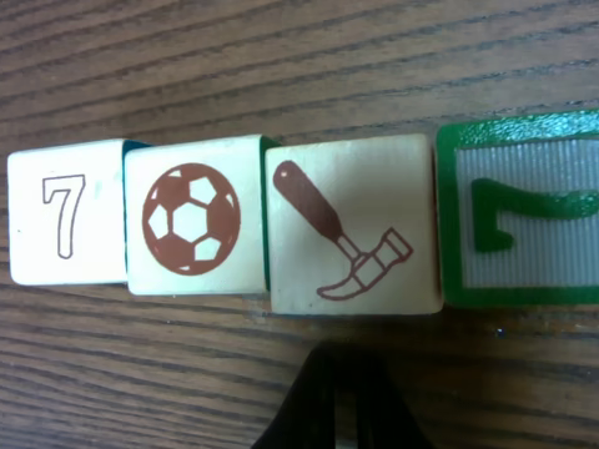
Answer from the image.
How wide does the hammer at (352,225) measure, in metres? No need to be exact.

0.03 m.

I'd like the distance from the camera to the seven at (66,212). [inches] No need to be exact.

3 in.

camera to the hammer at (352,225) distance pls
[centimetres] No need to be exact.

7 cm.

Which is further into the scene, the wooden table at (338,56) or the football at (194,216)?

The wooden table.

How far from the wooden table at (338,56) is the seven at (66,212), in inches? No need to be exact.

3 in.

